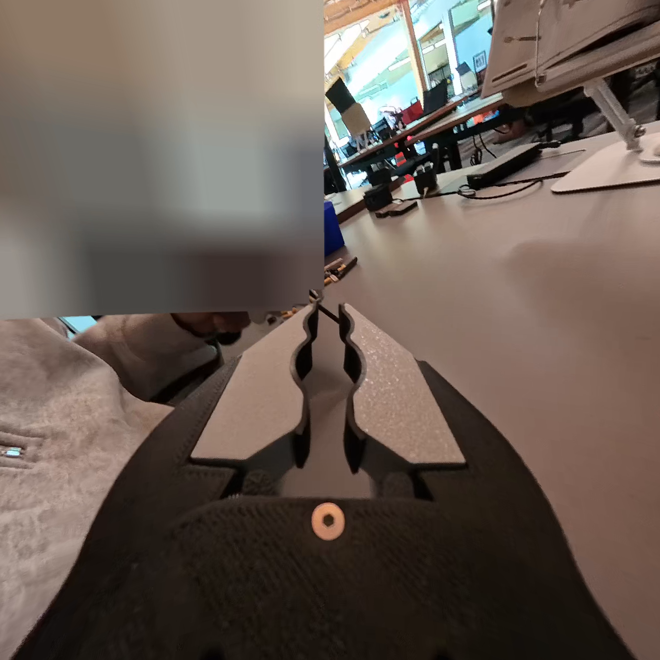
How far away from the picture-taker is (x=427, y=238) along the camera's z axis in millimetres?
477

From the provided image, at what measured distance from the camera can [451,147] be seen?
7.341ft

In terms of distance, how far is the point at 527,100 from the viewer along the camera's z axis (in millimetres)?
362

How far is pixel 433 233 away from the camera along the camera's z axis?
0.475 meters

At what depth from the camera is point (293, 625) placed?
0.039 m

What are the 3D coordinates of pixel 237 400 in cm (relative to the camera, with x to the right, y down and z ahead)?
(-2.6, 2.0, 7.9)

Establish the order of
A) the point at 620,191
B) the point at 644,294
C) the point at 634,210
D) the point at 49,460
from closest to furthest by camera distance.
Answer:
the point at 49,460 → the point at 644,294 → the point at 634,210 → the point at 620,191

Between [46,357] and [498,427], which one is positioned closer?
[498,427]

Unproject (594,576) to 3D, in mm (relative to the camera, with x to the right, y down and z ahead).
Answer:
(108, 100, 113)

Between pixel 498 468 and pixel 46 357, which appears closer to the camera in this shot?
pixel 498 468

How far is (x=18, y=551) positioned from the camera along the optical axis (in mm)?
127

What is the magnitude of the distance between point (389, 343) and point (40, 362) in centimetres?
27.7

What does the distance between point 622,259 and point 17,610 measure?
17.39 inches

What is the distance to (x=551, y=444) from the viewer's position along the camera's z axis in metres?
0.156

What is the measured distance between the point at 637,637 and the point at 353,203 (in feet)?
3.204

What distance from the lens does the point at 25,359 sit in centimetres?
20.8

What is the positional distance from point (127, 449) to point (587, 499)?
289 mm
